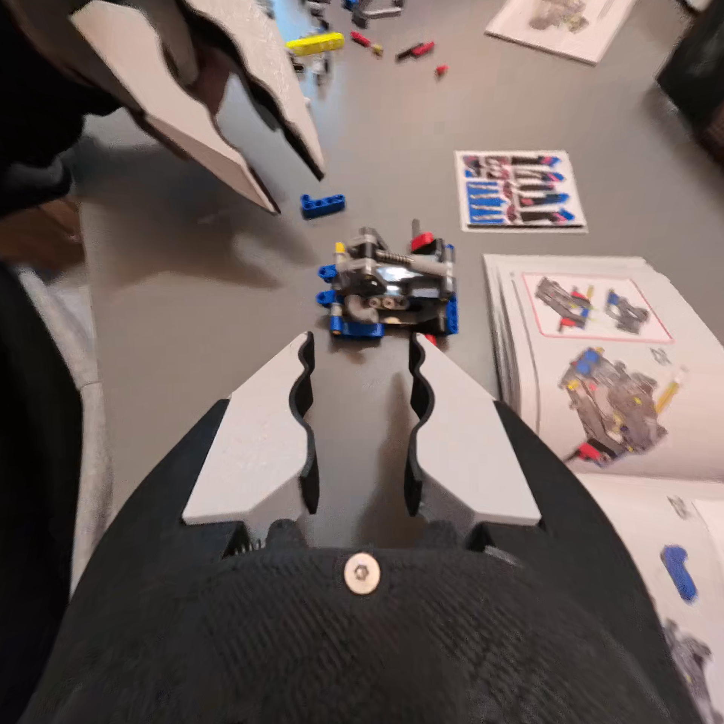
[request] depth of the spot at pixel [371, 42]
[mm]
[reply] 293 mm
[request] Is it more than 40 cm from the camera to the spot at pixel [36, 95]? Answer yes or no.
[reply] no
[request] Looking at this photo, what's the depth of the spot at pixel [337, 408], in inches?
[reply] 6.8 in
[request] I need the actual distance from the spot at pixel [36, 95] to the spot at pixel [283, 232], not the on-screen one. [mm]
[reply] 182 mm
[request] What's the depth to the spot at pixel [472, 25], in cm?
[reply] 29.7 cm
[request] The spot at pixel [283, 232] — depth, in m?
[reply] 0.218 m
